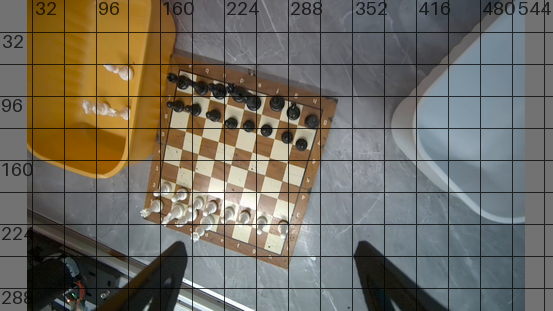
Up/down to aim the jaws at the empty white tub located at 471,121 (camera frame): up
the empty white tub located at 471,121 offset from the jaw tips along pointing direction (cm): 15.3
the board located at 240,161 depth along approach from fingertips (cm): 15.6
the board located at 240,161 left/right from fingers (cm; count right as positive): -4.1
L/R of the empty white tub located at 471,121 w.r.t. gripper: right
